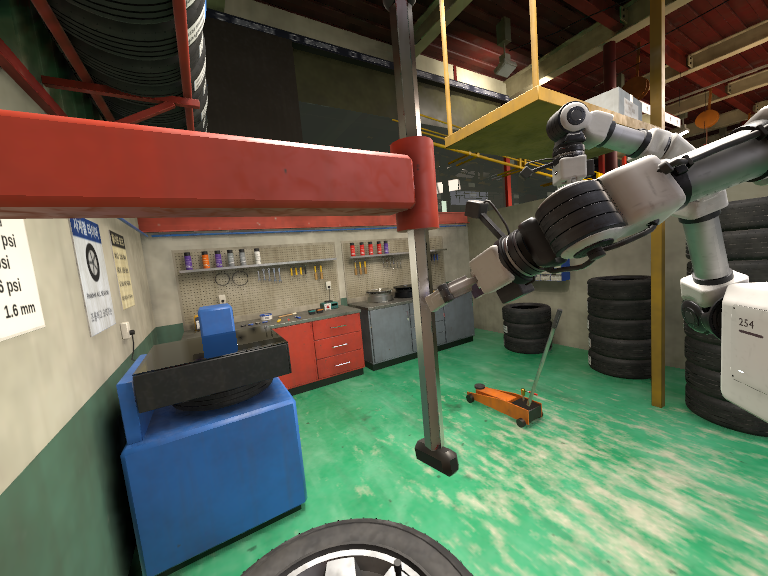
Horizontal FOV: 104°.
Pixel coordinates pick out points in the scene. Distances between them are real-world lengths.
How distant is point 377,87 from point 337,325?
11.778 feet

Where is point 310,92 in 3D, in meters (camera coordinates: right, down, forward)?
(-0.977, -2.599, 4.037)

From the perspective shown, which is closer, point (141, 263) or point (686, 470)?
point (686, 470)

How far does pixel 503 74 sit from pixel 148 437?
558.4cm

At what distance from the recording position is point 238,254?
3.655m

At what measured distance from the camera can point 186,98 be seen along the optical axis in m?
1.606

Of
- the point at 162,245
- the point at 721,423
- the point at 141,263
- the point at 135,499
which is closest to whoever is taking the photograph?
the point at 135,499

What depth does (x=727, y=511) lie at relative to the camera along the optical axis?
5.182 feet

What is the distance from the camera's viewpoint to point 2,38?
3.655 feet

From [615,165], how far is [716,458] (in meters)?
4.102

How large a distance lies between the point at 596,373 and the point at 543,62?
16.991 ft

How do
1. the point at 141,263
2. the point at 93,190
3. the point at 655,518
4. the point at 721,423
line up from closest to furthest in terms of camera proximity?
the point at 93,190 < the point at 655,518 < the point at 721,423 < the point at 141,263

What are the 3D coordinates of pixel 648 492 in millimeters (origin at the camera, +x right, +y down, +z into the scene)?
(1516, 1172, 1740)

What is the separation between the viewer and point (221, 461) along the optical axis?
1.584 m

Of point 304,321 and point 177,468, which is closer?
point 177,468

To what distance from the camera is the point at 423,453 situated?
55.8 centimetres

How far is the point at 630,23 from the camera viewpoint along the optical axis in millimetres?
4169

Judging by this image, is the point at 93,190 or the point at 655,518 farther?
the point at 655,518

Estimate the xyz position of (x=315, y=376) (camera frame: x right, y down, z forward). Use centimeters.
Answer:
(-80.0, 103.4, 354.8)

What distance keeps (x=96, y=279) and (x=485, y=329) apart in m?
5.231

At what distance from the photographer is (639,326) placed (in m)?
3.037

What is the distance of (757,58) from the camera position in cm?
588.8

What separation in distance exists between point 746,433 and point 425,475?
230.6 cm
